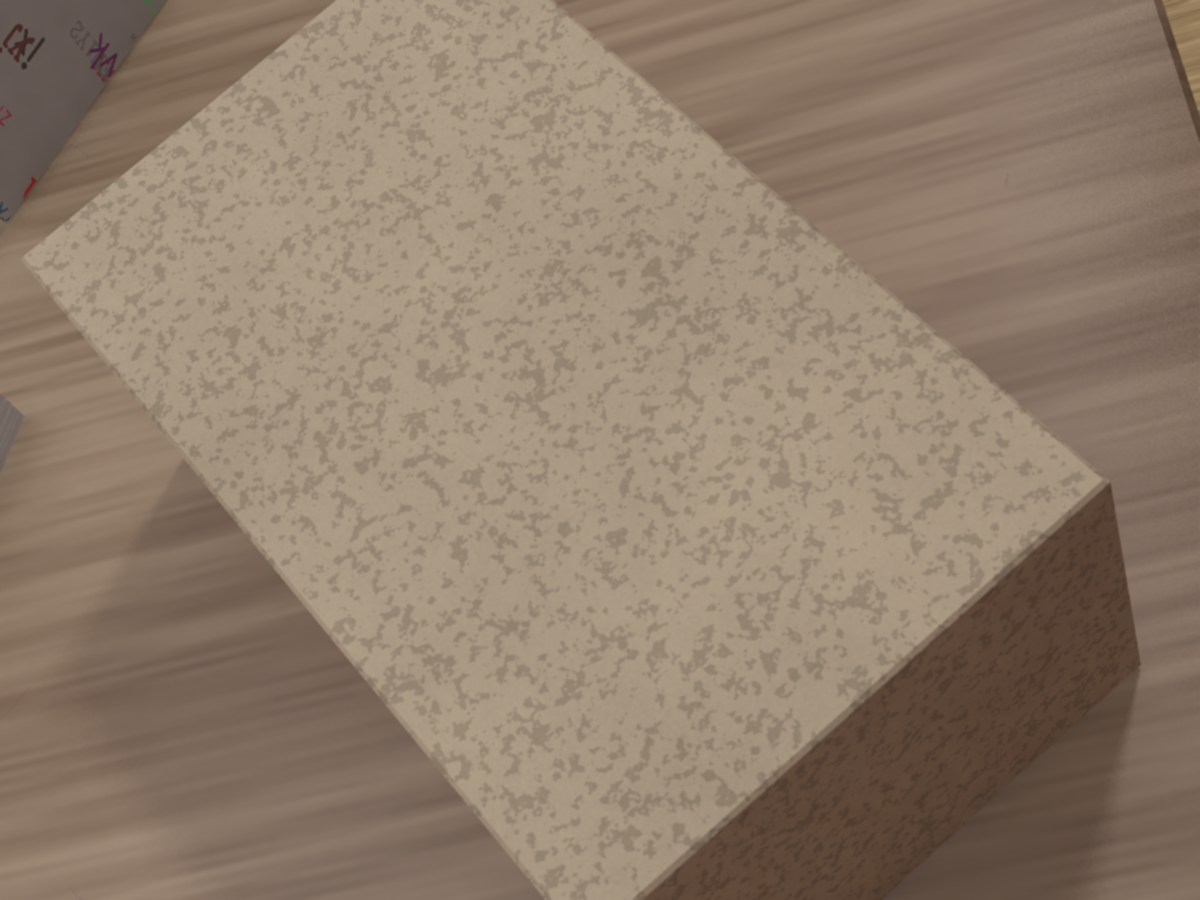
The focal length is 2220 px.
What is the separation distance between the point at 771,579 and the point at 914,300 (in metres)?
0.124

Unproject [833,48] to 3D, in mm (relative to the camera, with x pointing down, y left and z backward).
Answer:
(-89, -52, -491)

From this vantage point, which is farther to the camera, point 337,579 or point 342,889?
point 342,889

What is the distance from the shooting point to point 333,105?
419mm

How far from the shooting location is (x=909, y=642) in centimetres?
33.8

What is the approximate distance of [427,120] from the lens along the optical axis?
0.411 metres

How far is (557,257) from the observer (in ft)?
1.275

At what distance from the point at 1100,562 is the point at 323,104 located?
0.550 ft

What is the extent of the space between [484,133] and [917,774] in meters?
0.139

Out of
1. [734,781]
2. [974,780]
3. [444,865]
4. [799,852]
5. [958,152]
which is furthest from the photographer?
[958,152]

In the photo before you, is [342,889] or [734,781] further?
[342,889]

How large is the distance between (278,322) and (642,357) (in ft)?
0.228

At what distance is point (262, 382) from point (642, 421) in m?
0.072

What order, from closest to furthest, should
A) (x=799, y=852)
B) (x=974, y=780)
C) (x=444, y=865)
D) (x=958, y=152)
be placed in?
(x=799, y=852), (x=974, y=780), (x=444, y=865), (x=958, y=152)

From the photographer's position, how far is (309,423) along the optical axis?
0.387 metres

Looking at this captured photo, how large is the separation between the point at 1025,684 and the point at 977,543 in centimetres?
4.4

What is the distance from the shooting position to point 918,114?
18.76 inches

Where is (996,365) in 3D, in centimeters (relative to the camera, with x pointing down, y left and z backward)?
(-1.7, -7.9, -44.4)

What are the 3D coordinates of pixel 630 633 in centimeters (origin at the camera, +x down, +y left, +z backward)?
(2.9, -0.5, -35.2)

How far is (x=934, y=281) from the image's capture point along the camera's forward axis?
45.7 centimetres

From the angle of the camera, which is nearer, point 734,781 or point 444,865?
point 734,781

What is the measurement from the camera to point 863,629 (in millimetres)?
341

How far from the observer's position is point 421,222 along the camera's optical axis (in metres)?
0.400
